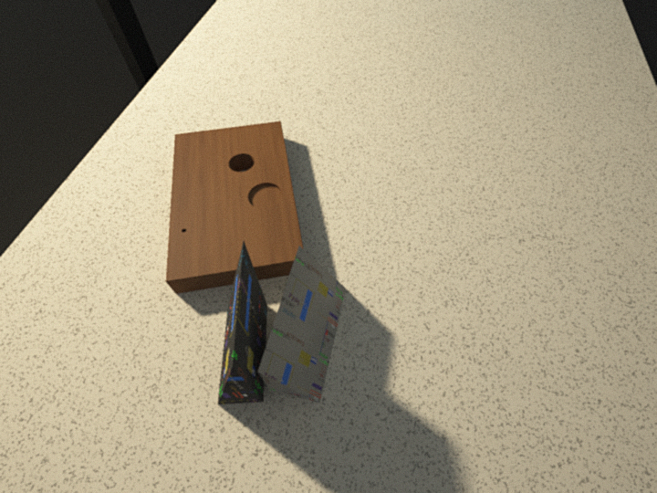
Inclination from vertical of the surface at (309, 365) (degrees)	34
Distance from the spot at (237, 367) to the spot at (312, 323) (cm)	9.2
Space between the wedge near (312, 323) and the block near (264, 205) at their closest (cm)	0.7
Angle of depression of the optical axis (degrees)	57
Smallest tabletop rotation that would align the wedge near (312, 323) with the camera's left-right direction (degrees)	77
